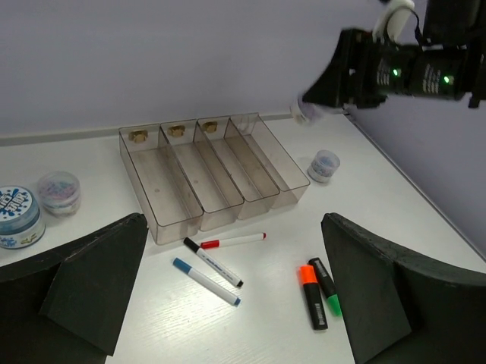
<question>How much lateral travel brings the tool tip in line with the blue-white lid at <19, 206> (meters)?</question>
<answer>For the blue-white lid at <19, 206>: 0.297 meters left.</answer>
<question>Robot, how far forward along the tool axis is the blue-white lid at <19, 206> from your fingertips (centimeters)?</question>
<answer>Around 14.7 centimeters forward.</answer>
